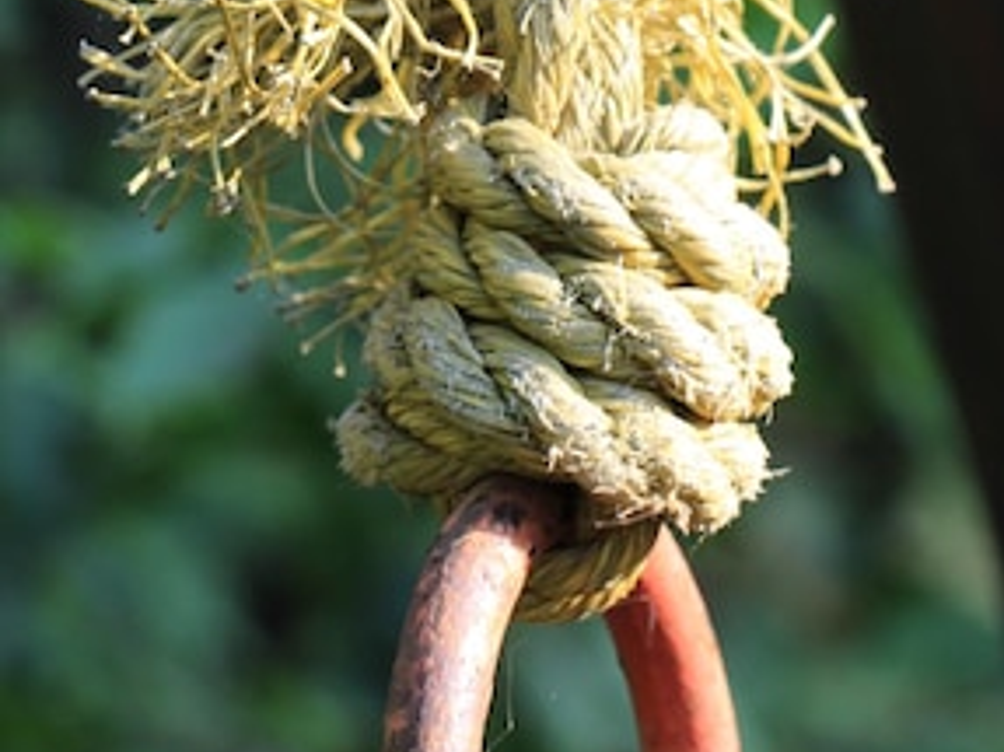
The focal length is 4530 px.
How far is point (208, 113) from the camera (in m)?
0.850
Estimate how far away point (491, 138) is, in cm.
83.5
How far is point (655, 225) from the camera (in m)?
0.832
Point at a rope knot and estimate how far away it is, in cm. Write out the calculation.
Pixel: (578, 341)
Edges: (564, 613), (592, 155)
Apparent size = √((592 - 564)² + (613 - 155)²) = 459 px
True size ≈ 8.4 cm
Distance from the camera = focal length × true size / apparent size = 4530 × 8.4 / 459 = 82.9 cm
